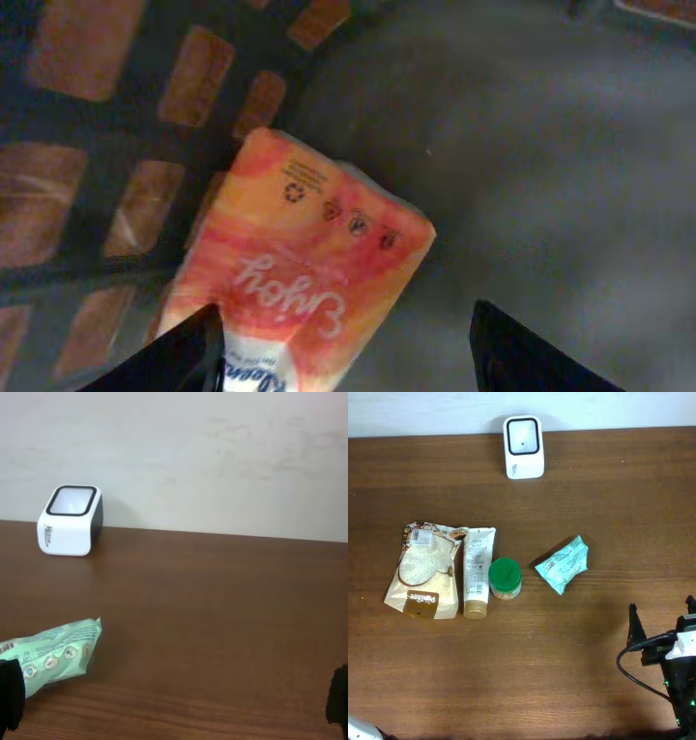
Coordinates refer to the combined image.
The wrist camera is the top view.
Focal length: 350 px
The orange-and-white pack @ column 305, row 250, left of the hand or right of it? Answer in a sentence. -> With respect to the fingers, the orange-and-white pack @ column 305, row 250 is located on the left.
